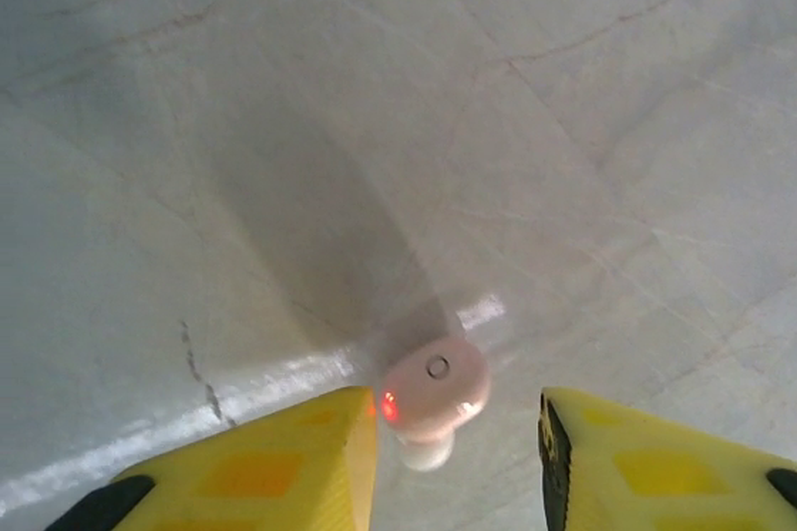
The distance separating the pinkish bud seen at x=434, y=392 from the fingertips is 15 millimetres.
